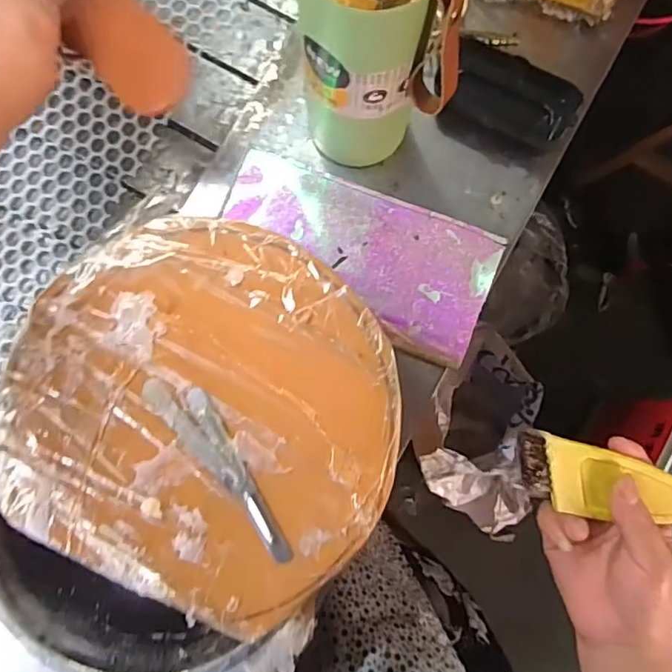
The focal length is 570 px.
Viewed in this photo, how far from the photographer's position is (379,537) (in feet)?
2.309

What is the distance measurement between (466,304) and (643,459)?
0.153 metres

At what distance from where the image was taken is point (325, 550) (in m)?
0.342

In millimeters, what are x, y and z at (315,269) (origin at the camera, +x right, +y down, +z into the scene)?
(-13, -42, 361)

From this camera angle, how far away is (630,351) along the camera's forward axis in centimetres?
118.7

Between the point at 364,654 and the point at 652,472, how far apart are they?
0.305 metres

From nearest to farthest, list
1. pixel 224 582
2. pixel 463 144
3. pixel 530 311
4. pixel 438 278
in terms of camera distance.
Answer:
pixel 224 582
pixel 438 278
pixel 463 144
pixel 530 311

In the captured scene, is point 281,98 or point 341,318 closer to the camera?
point 341,318

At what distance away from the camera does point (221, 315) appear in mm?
360

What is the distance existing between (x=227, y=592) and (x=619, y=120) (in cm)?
114.2

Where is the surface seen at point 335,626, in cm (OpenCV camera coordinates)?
(-0.1, 26.8, 53.0)

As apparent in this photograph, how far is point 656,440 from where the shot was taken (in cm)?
87.7

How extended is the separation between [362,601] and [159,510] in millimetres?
285

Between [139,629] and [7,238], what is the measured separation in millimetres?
326

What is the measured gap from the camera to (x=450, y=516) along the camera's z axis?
47.07 inches

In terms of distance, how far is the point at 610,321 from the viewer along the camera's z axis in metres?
1.193

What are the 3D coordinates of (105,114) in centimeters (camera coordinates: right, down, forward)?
(-19.7, -18.9, 48.3)

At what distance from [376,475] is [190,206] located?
0.257m

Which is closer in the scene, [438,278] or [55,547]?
[55,547]

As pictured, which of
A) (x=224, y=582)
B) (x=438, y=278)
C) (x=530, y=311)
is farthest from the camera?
(x=530, y=311)

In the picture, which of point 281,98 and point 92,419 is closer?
point 92,419

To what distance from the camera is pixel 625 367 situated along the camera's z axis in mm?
1192

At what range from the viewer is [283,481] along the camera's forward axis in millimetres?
348
